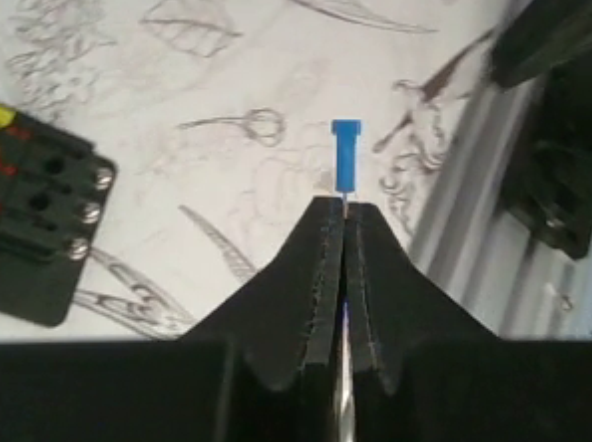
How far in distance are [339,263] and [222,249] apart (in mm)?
246

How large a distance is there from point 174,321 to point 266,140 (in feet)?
0.321

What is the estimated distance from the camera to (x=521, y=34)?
4.89 inches

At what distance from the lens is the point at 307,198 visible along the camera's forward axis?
1.255 feet

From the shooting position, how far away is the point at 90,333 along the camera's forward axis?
1.035 ft

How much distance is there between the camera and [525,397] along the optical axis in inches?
1.30

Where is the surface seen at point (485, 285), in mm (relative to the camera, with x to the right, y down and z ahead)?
(104, 35, 428)

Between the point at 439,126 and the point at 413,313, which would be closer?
the point at 413,313

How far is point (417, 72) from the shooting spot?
0.441 meters

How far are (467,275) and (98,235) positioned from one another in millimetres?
200

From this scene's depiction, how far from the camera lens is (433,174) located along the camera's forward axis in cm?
42.9

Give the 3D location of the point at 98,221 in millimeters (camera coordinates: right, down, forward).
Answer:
(-78, 0, 321)

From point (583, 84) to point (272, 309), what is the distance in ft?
1.350

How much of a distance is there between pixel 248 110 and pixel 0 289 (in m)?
0.139

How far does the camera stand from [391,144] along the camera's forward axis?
0.418m

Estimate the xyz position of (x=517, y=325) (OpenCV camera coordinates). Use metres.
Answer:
(0.122, 0.057, 0.432)

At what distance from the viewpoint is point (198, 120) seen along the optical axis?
36.0 cm

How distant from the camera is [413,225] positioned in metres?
0.413

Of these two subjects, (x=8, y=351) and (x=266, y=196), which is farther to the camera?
(x=266, y=196)

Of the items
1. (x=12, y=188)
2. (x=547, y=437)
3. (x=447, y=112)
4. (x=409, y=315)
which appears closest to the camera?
(x=547, y=437)

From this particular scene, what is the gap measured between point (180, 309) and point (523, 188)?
0.705ft

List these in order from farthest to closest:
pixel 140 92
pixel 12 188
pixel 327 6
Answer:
pixel 327 6 > pixel 140 92 > pixel 12 188

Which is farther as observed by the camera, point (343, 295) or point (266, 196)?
point (266, 196)
